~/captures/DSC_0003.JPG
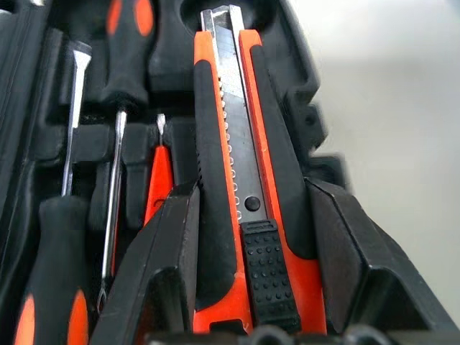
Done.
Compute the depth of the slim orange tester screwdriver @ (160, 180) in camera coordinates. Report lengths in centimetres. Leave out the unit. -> 11.3
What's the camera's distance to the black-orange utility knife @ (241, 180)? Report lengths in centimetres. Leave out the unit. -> 10.8
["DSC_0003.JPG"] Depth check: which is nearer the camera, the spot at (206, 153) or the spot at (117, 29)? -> spot at (206, 153)
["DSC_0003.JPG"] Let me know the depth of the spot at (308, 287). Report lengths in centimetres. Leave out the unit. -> 8.4
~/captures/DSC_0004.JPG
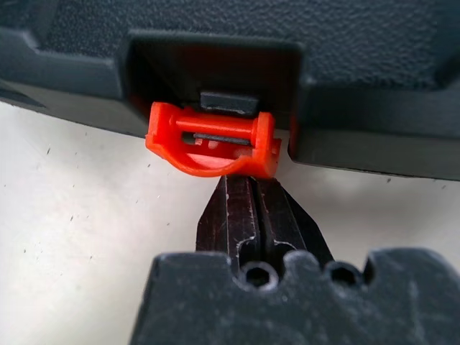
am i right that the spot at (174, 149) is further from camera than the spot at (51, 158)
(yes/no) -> No
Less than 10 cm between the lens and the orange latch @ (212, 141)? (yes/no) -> Yes
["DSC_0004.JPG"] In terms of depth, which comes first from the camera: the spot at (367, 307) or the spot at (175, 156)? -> spot at (367, 307)
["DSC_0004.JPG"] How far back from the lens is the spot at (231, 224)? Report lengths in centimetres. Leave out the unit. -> 6.6
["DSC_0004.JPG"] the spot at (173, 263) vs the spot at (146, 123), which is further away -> spot at (146, 123)
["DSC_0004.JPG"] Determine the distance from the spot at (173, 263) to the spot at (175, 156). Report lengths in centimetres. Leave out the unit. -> 2.7
